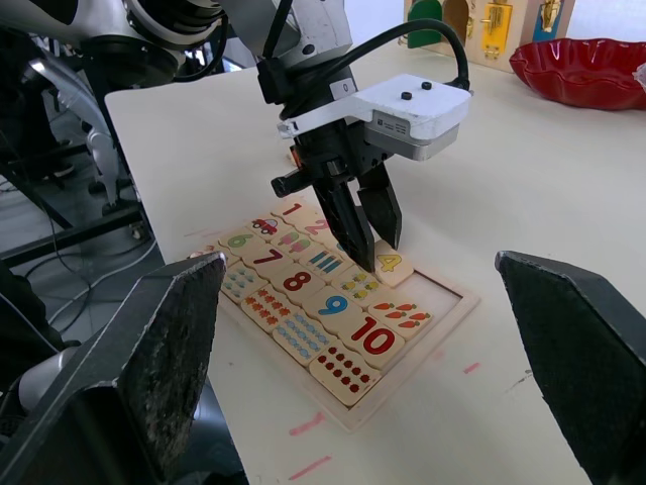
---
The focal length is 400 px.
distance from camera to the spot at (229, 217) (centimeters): 36.7
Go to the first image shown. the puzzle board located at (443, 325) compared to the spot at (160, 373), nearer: spot at (160, 373)
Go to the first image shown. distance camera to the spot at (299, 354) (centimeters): 24.0
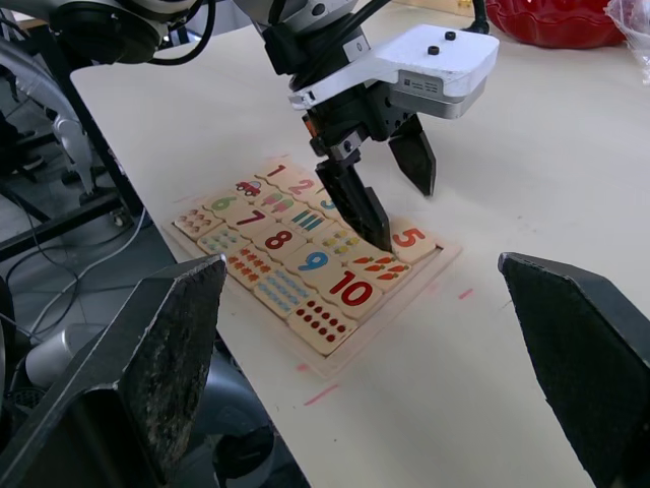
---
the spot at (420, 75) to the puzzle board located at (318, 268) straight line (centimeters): 13.5
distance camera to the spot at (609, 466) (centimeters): 6.5
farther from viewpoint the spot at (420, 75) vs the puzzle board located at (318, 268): puzzle board located at (318, 268)
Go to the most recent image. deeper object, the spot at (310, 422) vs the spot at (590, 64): spot at (590, 64)
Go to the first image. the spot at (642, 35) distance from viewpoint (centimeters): 67.9
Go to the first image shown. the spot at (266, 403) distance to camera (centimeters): 21.9
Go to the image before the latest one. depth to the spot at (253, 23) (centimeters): 22.2
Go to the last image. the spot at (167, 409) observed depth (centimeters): 6.7
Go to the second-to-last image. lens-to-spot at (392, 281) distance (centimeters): 28.2
